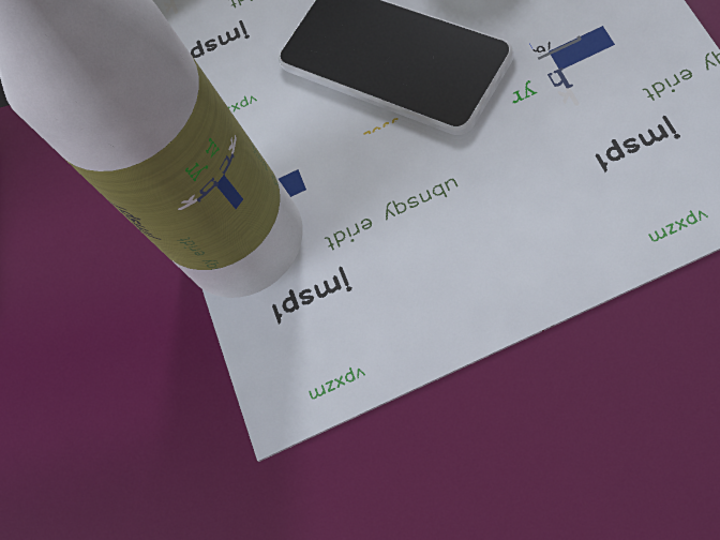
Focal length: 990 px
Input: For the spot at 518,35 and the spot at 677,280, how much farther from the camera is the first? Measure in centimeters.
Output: About 8.8 centimetres.
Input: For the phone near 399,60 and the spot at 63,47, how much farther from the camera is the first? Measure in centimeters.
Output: About 21.4 centimetres.
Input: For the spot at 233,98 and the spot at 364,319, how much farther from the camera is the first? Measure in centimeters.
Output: About 8.9 centimetres.
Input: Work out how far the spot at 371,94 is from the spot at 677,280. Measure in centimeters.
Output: About 21.5 centimetres.
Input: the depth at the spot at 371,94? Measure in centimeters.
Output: About 60.4 centimetres.
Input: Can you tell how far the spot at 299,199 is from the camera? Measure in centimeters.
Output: About 59.6 centimetres.
